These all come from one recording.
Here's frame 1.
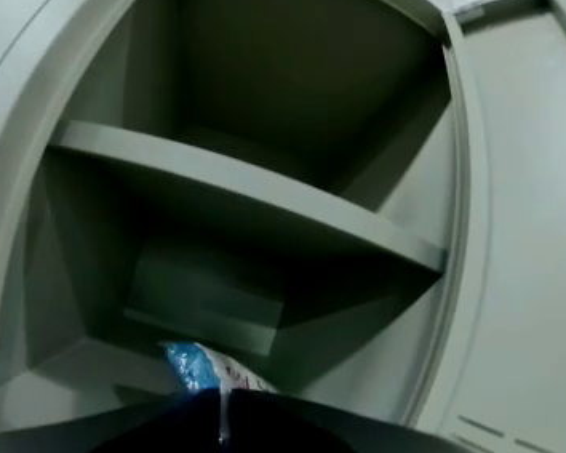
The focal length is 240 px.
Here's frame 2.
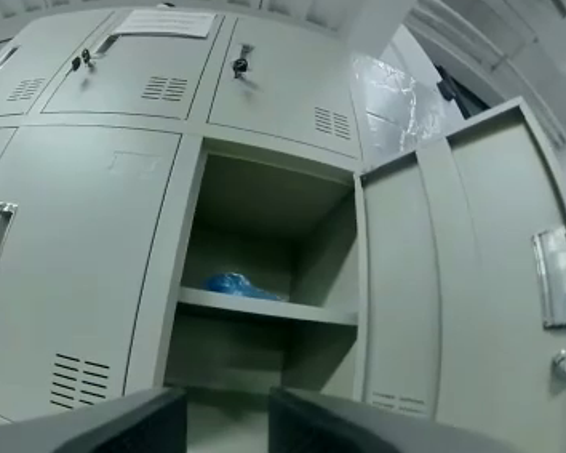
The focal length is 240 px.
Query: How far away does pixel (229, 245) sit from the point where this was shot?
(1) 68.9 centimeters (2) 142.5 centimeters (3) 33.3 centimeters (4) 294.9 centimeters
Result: 1
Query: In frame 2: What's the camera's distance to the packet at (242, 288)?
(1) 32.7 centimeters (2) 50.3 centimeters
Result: 1
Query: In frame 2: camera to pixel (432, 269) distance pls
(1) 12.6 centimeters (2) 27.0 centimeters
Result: 2
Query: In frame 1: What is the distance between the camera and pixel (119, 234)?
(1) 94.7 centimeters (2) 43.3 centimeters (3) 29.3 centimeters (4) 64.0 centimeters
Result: 3
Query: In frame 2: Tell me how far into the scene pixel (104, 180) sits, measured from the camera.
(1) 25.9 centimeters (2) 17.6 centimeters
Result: 1
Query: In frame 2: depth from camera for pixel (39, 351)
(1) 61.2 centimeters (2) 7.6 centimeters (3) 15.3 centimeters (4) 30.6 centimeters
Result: 3
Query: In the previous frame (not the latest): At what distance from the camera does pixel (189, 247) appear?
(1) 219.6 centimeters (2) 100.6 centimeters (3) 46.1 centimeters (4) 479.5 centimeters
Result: 3
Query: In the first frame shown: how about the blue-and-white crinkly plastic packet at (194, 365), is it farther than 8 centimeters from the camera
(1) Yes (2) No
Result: 1
